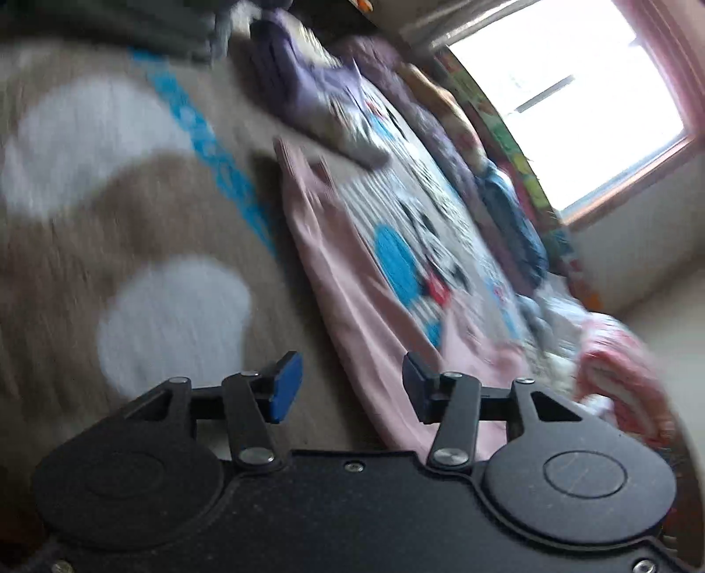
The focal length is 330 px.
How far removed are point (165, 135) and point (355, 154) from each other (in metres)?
0.264

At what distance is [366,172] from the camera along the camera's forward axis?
0.421 m

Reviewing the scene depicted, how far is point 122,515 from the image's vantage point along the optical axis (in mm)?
35

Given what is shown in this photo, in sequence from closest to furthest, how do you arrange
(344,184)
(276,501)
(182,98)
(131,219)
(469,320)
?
(276,501)
(131,219)
(182,98)
(344,184)
(469,320)

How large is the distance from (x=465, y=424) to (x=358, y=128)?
1.223ft

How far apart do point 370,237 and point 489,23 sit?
1786 mm

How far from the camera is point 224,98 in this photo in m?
0.224

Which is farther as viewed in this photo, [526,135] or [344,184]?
[526,135]

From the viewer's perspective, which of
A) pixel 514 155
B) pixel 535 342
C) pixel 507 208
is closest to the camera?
pixel 535 342

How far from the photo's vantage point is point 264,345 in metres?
0.153

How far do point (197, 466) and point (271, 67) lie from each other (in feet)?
1.202

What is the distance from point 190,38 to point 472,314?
0.499 m

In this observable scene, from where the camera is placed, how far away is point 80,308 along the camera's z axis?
0.086m

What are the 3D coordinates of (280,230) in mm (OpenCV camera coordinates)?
(-48, -34, 206)

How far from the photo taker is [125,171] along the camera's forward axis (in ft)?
0.409

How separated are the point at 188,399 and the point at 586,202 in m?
2.139

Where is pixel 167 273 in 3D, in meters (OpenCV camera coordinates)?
(-0.081, -0.004, 0.126)

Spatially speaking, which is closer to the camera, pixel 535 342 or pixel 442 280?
pixel 442 280

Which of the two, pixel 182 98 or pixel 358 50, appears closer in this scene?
pixel 182 98

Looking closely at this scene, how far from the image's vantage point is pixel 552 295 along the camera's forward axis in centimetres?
145.3

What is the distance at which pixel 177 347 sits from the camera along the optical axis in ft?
0.377

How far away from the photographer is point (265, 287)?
0.172m

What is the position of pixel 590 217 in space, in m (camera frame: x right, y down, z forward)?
(1.382, -0.378, 1.534)
